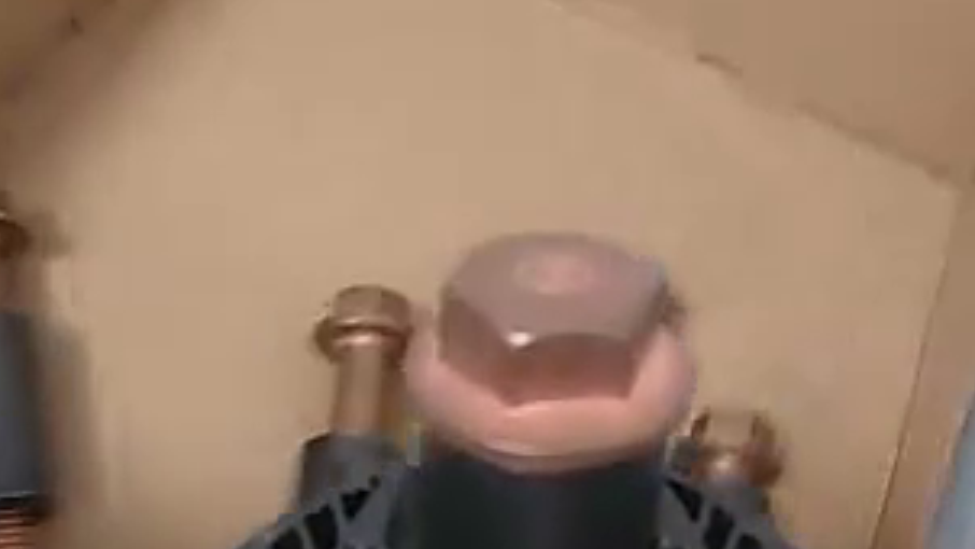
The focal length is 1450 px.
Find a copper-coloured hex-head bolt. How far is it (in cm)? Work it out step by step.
Position in the image: (369, 321)
Opposite edges: (363, 285), (363, 434)
Size in the image = 434 − 285 = 149 px
Real size ≈ 2.9 cm
Depth = focal length × real size ÷ size in the image = 1450 × 2.9 ÷ 149 = 28.2 cm
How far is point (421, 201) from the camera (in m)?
0.303
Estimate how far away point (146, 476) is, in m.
0.259
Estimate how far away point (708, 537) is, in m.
0.119
